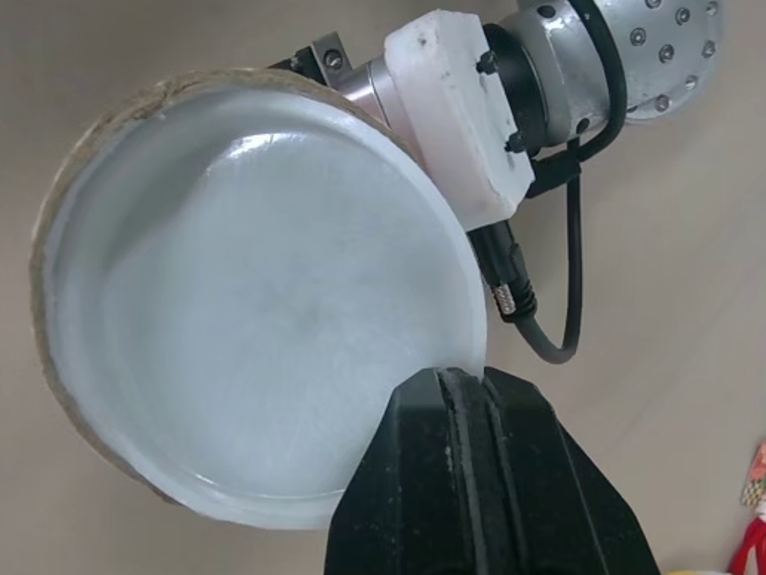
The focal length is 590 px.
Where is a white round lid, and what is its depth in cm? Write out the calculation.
Location: (251, 265)
Edge pixels: (91, 442), (396, 143)
Apparent span = sqrt((396 - 91)^2 + (442 - 143)^2) = 427 px
Real span: about 7.0 cm
Distance from the camera = focal length * real span / apparent span = 590 * 7.0 / 427 = 9.7 cm
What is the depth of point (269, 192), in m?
0.099
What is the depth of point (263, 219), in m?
0.100
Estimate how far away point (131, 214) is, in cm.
9.4
